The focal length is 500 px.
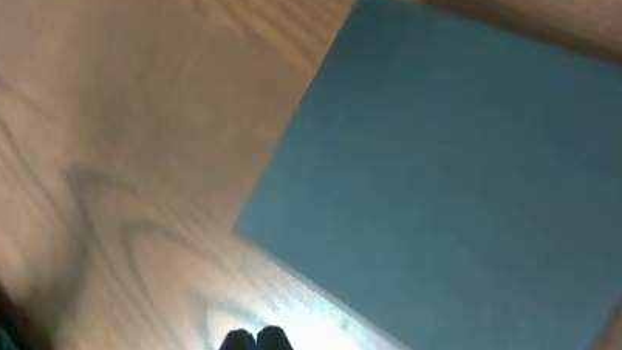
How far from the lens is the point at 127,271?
0.46 m

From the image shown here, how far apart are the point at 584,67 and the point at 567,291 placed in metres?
0.12

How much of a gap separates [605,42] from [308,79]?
0.21m

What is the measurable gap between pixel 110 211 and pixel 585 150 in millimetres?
402

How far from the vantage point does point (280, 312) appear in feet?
1.31

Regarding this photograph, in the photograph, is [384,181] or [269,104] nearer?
[384,181]

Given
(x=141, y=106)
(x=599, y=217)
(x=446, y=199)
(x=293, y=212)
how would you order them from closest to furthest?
1. (x=599, y=217)
2. (x=446, y=199)
3. (x=293, y=212)
4. (x=141, y=106)

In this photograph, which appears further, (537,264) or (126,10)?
(126,10)

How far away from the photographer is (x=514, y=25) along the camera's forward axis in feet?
1.24

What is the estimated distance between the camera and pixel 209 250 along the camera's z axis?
434 mm

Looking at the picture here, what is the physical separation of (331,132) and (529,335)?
0.509 ft

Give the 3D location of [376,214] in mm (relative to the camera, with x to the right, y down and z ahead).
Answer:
(37, 23, 303)

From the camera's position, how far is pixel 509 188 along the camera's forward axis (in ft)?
0.92

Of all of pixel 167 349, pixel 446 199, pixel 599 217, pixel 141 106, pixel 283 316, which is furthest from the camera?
pixel 141 106

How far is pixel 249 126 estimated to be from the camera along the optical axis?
0.44 meters

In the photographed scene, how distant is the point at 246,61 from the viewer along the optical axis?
0.46 m

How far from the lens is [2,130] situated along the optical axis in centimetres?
56.7

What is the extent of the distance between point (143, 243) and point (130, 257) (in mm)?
19

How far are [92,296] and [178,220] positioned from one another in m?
0.12

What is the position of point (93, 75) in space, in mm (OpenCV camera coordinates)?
(-238, -109, 524)

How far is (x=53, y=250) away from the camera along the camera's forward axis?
502 mm

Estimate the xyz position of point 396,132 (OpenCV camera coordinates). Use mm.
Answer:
(49, -25, 307)

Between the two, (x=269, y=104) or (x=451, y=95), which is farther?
(x=269, y=104)
